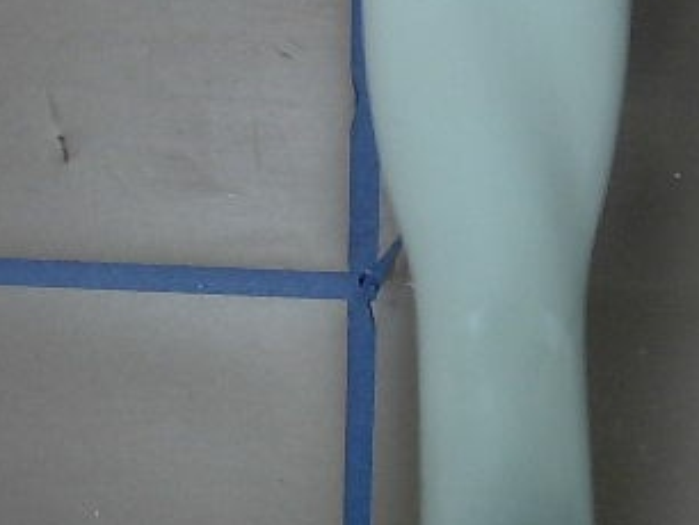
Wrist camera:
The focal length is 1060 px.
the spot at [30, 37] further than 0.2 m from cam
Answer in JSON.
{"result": true}
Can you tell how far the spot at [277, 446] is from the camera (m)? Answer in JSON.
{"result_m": 0.386}
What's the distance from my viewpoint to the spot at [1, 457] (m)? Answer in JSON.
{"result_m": 0.403}
